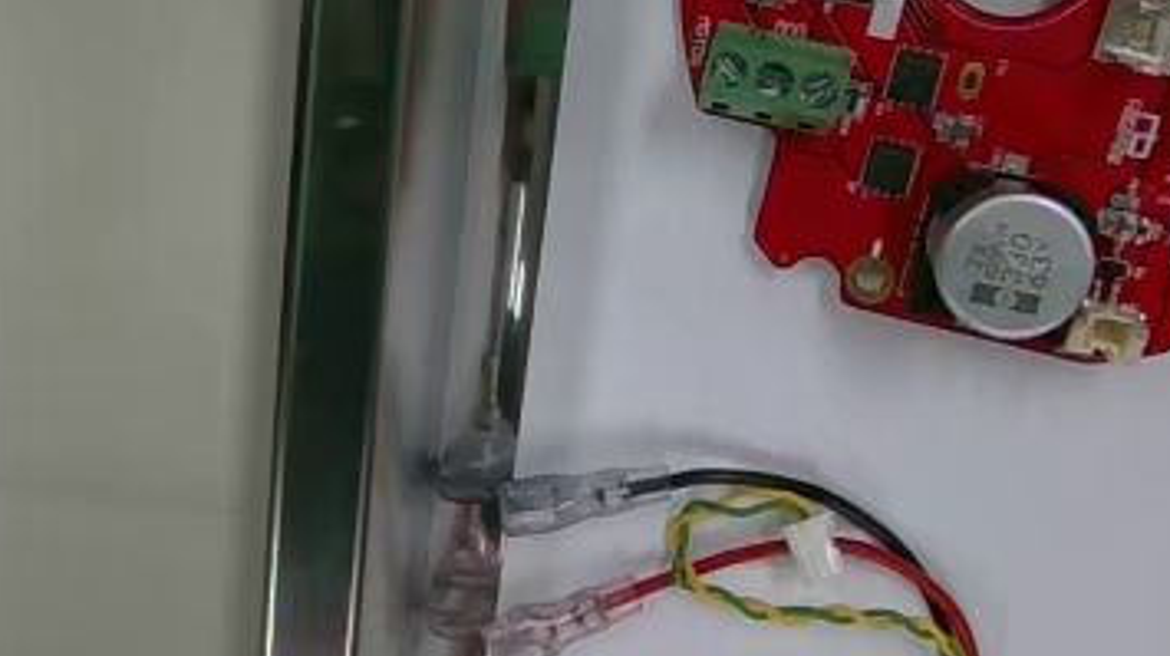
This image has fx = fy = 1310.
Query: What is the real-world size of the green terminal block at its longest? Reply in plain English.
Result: It comes to about 0.6 inches.
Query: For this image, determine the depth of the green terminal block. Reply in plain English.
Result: Around 6.0 inches.
